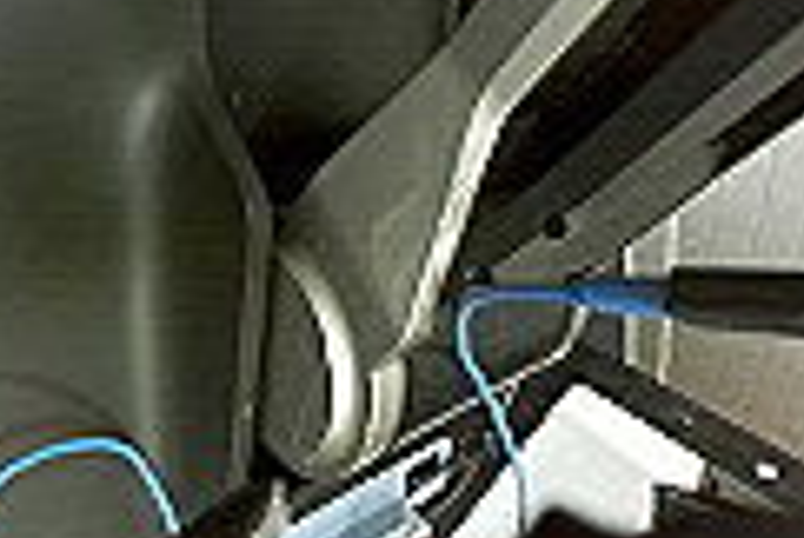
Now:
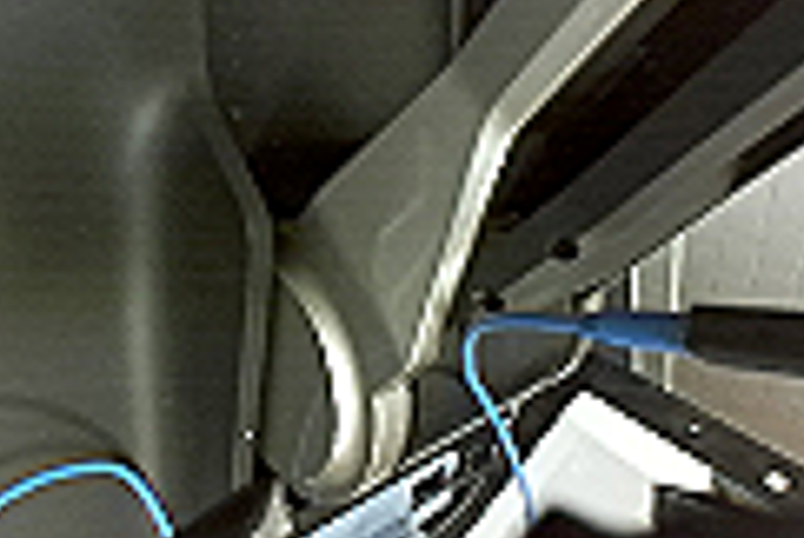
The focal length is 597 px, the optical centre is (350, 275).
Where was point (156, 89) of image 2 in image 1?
[158, 73]
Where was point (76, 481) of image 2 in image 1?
[79, 456]
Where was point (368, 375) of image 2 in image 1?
[364, 355]
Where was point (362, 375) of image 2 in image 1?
[358, 355]
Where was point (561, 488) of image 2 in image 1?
[555, 478]
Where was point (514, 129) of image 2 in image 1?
[508, 108]
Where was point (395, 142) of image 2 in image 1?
[392, 126]
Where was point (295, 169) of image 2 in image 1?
[294, 156]
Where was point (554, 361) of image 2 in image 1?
[548, 341]
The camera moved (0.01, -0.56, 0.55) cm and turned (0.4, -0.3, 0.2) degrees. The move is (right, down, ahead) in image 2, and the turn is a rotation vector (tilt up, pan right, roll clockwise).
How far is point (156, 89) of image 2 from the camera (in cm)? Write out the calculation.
Same point in image 1: (158, 73)
Lens distortion: small
Without the rotation = (158, 73) rotated by (-0.4, 0.3, -0.2) degrees = (161, 79)
Disparity in y = 79 - 89 = -10 px
Pixels from centre = 79 - 275 = -196 px
Depth = (focal length · move down - pixels from centre · move ahead) / disparity = (597 · (-0.56) - (-196) · 0.55) / (-10) = (-334.32 - (-107.8)) / (-10) = -226.52 / (-10) = 22.7 cm
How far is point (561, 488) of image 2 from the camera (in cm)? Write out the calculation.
Same point in image 1: (555, 478)
Lens distortion: small
Without the rotation = (555, 478) rotated by (-0.4, 0.3, -0.2) degrees = (560, 482)
Disparity in y = 482 - 488 = -6 px, too small to triangulate
Depth by eye ≈ 89.0 cm
